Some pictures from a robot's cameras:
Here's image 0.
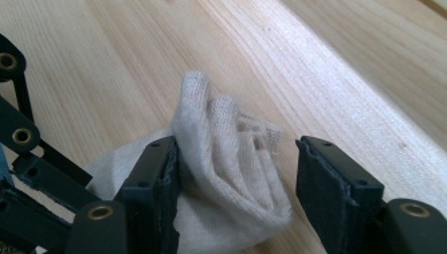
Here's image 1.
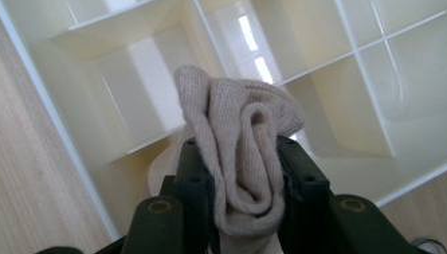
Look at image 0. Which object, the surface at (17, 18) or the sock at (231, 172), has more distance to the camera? Farther: the surface at (17, 18)
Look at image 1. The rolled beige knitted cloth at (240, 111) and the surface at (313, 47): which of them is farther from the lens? Probably the surface at (313, 47).
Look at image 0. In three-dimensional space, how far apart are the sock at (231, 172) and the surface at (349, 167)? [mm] About 31 mm.
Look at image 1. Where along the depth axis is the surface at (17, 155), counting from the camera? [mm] Close to 163 mm.
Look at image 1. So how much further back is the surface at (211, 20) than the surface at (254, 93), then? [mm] 83 mm, approximately.
